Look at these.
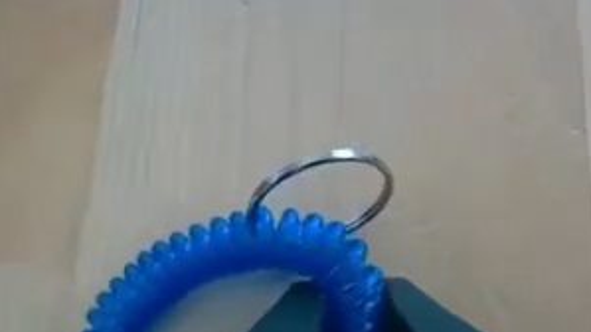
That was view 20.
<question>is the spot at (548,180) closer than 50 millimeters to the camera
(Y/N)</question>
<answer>N</answer>
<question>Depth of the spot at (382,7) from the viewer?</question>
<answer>114 millimeters</answer>
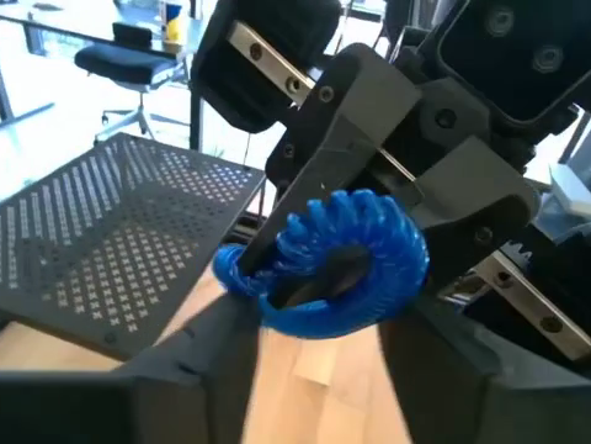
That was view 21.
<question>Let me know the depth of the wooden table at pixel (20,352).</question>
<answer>434 millimeters</answer>
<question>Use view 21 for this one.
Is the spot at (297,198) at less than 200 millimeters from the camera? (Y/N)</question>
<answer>Y</answer>
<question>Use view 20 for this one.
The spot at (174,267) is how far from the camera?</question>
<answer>91 millimeters</answer>
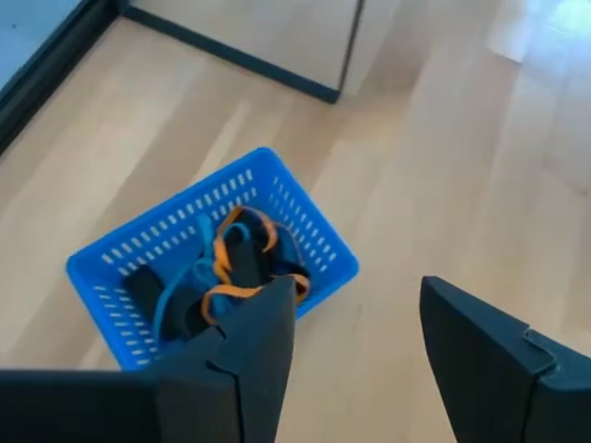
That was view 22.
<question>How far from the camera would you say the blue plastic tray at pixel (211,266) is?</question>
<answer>286 millimeters</answer>
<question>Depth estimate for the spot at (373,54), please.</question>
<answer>395 millimeters</answer>
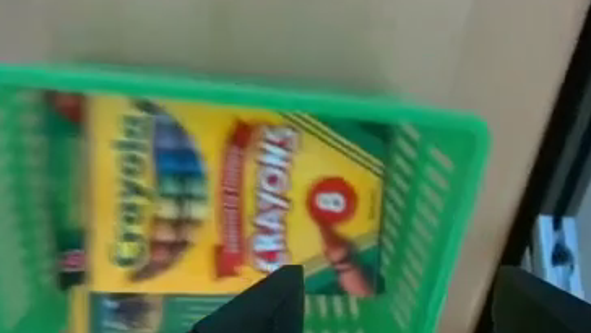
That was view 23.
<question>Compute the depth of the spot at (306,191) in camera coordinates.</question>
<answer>195 millimeters</answer>
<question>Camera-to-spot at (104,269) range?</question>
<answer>185 millimeters</answer>
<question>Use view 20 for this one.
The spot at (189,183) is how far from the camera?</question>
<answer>105 millimeters</answer>
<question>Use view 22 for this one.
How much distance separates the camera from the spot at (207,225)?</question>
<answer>288 millimeters</answer>
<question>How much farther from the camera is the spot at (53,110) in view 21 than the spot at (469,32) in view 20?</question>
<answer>2741 millimeters</answer>
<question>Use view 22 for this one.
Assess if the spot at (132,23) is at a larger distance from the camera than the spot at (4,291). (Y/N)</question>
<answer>Y</answer>
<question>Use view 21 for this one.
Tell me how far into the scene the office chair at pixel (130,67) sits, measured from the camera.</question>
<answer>2041 millimeters</answer>
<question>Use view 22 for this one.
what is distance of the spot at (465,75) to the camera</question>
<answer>393 millimeters</answer>
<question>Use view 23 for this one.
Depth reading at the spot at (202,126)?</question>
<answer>177 millimeters</answer>
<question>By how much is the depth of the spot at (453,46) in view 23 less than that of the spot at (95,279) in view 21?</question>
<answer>142 millimeters</answer>
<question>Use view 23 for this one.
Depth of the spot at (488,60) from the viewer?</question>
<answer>203 millimeters</answer>
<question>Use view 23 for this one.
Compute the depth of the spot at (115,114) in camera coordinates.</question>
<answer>171 millimeters</answer>
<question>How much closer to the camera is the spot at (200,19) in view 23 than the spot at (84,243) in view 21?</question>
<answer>187 millimeters</answer>
